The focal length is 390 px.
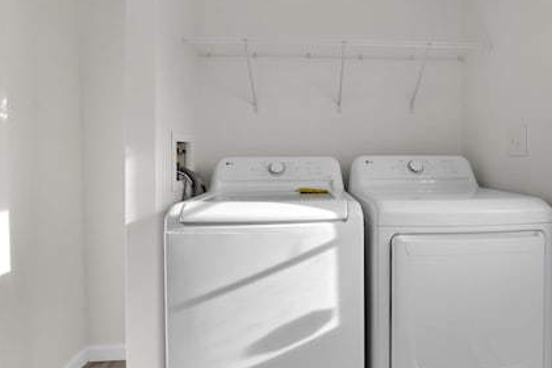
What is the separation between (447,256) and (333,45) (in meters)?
1.26

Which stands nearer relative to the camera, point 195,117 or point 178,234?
point 178,234

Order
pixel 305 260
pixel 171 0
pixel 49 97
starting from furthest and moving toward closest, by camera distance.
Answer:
pixel 49 97
pixel 171 0
pixel 305 260

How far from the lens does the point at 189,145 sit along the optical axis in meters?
1.98

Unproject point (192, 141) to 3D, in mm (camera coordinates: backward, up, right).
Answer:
(-1994, 217, -400)

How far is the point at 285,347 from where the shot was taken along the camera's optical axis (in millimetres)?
1392

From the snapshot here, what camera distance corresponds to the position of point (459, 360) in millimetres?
1317

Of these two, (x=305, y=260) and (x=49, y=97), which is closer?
(x=305, y=260)

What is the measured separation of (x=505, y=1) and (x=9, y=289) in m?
2.40

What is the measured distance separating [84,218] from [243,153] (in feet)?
2.93

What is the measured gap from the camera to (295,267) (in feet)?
4.49

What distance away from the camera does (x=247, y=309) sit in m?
1.39

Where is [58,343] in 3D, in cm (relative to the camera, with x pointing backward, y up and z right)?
(-206, -74, -100)

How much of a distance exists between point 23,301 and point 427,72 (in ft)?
7.15

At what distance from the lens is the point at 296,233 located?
136cm

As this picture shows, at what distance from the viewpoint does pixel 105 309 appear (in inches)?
89.3

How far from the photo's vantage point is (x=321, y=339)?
138 cm

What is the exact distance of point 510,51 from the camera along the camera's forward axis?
5.15 ft

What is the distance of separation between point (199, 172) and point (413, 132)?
1183 millimetres

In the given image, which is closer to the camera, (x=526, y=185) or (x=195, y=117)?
(x=526, y=185)

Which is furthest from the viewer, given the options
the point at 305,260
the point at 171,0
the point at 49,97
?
the point at 49,97

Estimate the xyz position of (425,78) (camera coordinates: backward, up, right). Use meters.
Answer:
(-2.05, 0.59, 0.83)

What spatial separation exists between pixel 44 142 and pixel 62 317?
84 cm
